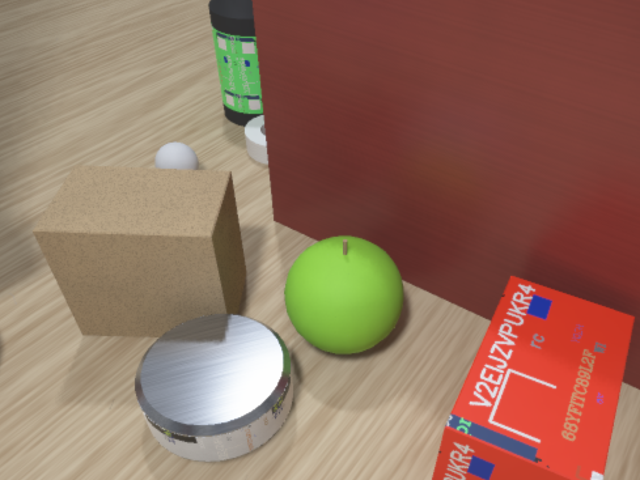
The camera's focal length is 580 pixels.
more distant of the surface at x=38, y=271 / the can seen at x=215, y=387 ... The surface at x=38, y=271.
more distant of the ball seen at x=177, y=157 / the box seen at x=144, y=247 ... The ball.
more distant of the surface at x=504, y=413 / the surface at x=426, y=442 ... The surface at x=426, y=442.
more distant of the surface at x=592, y=403 / the surface at x=165, y=26 ... The surface at x=165, y=26.
more distant of the surface at x=507, y=344 / the surface at x=312, y=64 ... The surface at x=312, y=64.
